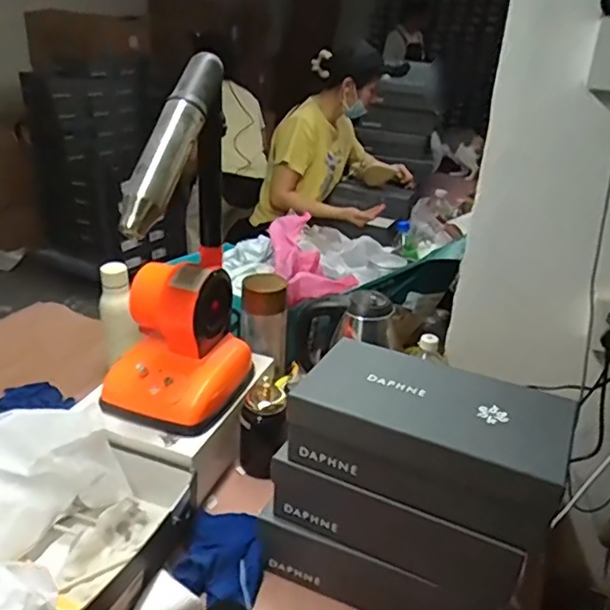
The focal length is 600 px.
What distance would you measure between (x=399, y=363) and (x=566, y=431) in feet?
0.663

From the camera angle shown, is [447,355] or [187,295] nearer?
[187,295]

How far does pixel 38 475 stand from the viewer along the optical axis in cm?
81.7

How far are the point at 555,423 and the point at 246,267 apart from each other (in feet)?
2.623

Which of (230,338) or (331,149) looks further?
(331,149)

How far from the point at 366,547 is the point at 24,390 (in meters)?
0.703

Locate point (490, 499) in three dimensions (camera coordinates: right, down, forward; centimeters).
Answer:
(19.0, 20.0, 61.8)

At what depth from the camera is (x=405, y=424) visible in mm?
719

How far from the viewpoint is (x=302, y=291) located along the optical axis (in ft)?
3.892

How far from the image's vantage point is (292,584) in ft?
2.644

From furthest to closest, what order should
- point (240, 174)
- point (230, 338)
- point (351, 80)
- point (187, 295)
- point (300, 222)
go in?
point (240, 174)
point (351, 80)
point (300, 222)
point (230, 338)
point (187, 295)

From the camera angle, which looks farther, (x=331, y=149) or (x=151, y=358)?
(x=331, y=149)

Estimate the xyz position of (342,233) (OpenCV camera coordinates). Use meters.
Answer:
(0.116, -0.223, 1.878)

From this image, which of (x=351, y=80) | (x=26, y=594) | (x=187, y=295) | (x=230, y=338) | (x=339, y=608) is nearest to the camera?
(x=26, y=594)

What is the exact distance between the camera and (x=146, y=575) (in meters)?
0.762

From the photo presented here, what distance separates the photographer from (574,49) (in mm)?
800

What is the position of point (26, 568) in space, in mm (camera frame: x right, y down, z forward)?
(-293, 277, 633)

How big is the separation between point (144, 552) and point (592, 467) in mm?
732

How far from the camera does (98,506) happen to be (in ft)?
2.797

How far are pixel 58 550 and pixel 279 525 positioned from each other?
0.313m

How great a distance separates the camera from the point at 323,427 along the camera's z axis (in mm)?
675

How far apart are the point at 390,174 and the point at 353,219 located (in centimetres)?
26.1

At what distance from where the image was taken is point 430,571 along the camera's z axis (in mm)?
722
